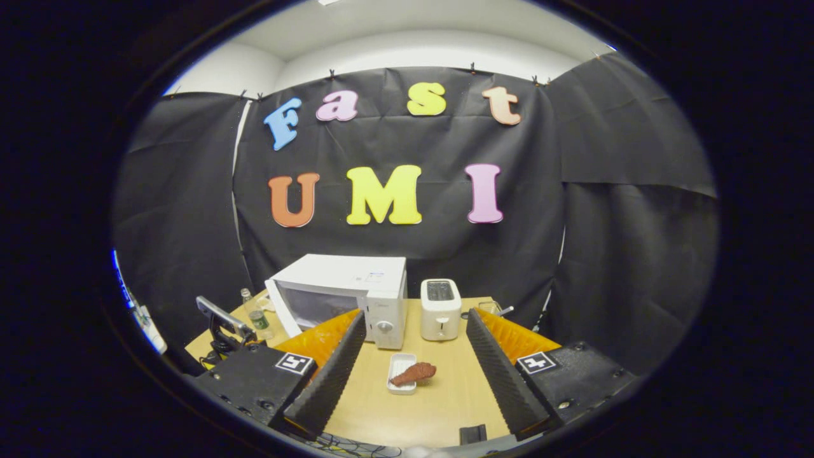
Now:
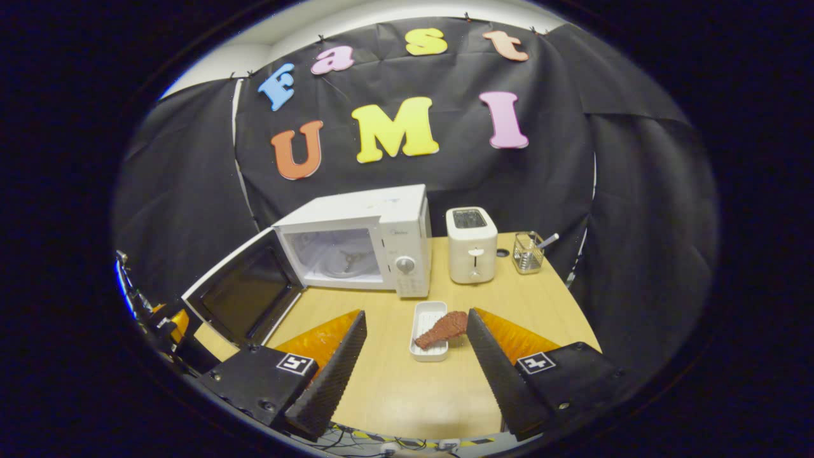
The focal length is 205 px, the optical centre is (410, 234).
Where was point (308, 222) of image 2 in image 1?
[304, 284]
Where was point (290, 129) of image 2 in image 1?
[288, 175]
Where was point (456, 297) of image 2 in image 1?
[425, 350]
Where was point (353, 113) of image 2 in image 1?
[348, 173]
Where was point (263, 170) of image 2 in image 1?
[257, 209]
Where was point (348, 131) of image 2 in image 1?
[342, 191]
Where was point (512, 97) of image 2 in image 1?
[496, 169]
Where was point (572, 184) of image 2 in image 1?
[540, 251]
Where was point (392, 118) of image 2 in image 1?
[382, 184]
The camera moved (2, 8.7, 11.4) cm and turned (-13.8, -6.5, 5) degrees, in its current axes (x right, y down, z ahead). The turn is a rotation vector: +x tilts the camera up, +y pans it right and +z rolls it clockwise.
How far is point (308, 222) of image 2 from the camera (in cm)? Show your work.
Same point in image 1: (304, 284)
Lens distortion: too large to triangulate
Depth ≈ 46.6 cm
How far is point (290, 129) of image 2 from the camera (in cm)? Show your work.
Same point in image 1: (288, 175)
Lens distortion: too large to triangulate
Depth ≈ 75.5 cm
